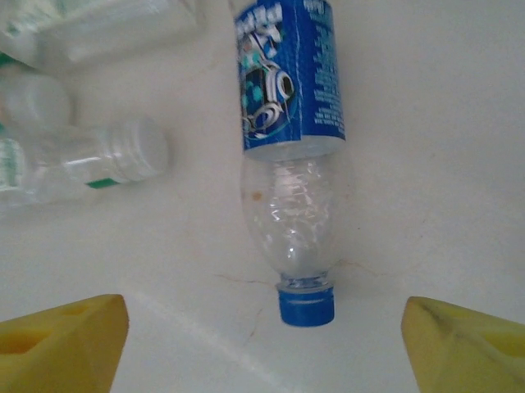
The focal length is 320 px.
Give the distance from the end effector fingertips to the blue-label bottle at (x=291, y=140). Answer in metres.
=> Roughly 0.088 m.
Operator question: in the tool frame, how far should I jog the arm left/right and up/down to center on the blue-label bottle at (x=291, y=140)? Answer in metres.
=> Right: 0.013 m / up: 0.026 m.
